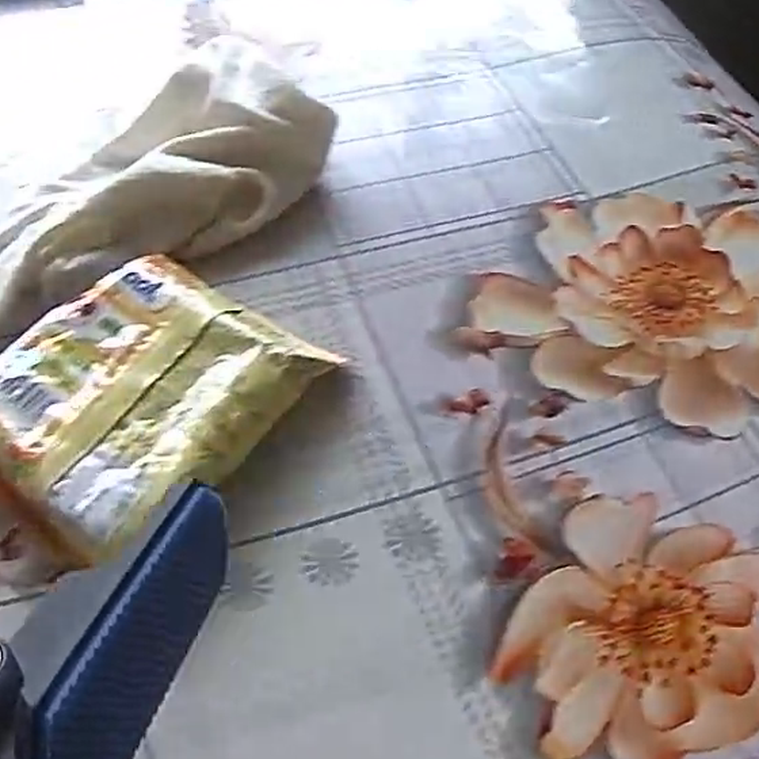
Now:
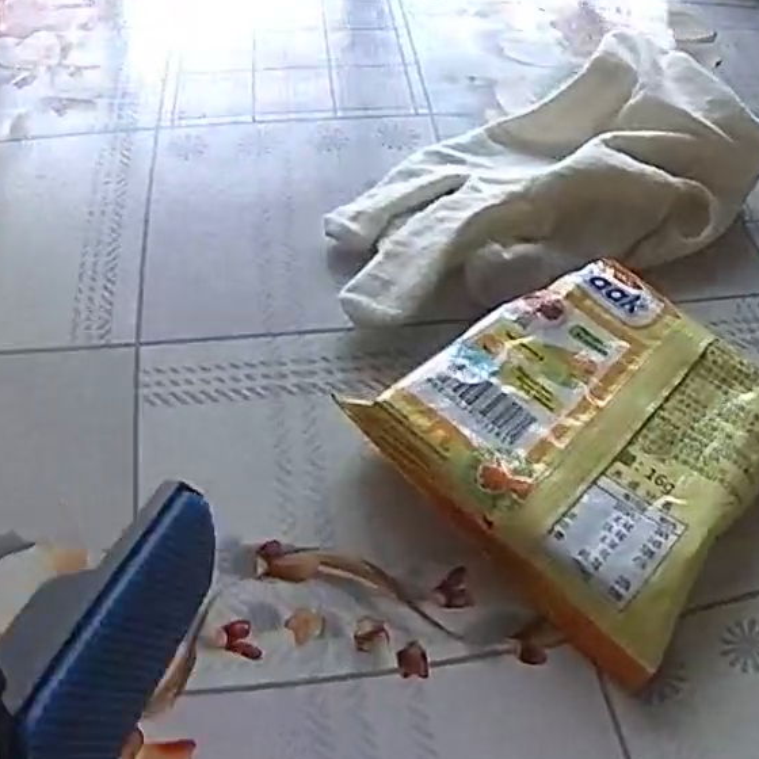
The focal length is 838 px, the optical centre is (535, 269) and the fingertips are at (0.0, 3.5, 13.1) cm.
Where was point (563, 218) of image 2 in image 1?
[120, 225]
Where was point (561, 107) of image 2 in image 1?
[147, 123]
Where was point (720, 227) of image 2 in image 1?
[279, 205]
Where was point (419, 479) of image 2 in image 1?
out of view
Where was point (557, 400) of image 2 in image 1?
[77, 383]
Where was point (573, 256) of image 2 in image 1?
[126, 257]
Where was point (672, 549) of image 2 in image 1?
[141, 500]
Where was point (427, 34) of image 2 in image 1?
[85, 73]
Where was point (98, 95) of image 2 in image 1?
out of view
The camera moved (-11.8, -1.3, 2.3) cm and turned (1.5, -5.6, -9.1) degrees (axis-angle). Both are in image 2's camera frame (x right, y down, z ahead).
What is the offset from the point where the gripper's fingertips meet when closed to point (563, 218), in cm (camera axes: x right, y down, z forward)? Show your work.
Same point in image 1: (120, 225)
Lens distortion: too large to triangulate
Depth by eye ≈ 24.7 cm
Right of the camera = (x - centre x) * depth / focal length = (563 - 535) * 24.7 / 838 = 0.8 cm
Down from the camera = (y - centre y) * depth / focal length = (218 - 269) * 24.7 / 838 = -1.5 cm
From the fingertips = (right, down, depth) - fingertips = (0.8, -1.5, 24.7) - (0.0, 3.5, 13.1) = (0.8, -5.0, 11.6) cm
Would closing now pinch that exact spot? no
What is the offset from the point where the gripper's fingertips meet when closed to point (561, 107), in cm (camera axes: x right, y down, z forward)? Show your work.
Same point in image 1: (147, 123)
Lens distortion: too large to triangulate
Depth by eye ≈ 28.3 cm
Right of the camera = (x - centre x) * depth / focal length = (561 - 535) * 28.3 / 838 = 0.9 cm
Down from the camera = (y - centre y) * depth / focal length = (107 - 269) * 28.3 / 838 = -5.5 cm
From the fingertips = (right, down, depth) - fingertips = (0.9, -5.5, 28.3) - (0.0, 3.5, 13.1) = (0.9, -9.0, 15.2) cm
Would closing now pinch that exact spot? no
